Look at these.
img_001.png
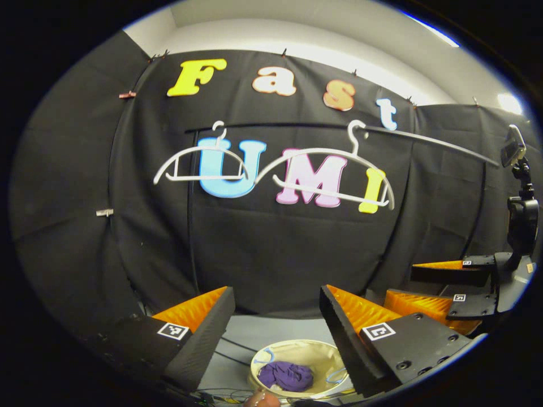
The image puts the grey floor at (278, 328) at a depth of 93.0 cm.
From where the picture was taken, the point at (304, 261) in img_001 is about 91.1 cm away.
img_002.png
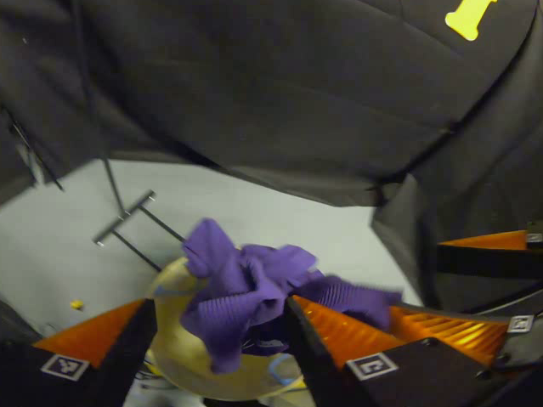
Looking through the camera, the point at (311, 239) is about 98.4 cm away.
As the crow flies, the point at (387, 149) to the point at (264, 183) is 47.9 cm.
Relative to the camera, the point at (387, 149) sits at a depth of 82.0 cm.
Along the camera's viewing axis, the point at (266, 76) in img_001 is 76.4 cm out.
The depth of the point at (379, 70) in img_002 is 58.2 cm.
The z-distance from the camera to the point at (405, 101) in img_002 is 64.6 cm.
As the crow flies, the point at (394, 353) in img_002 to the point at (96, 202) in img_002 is 114.2 cm.
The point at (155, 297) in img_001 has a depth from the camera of 82.5 cm.
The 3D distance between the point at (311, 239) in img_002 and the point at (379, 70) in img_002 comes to 67.0 cm.
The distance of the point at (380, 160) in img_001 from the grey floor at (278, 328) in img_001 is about 134.1 cm.
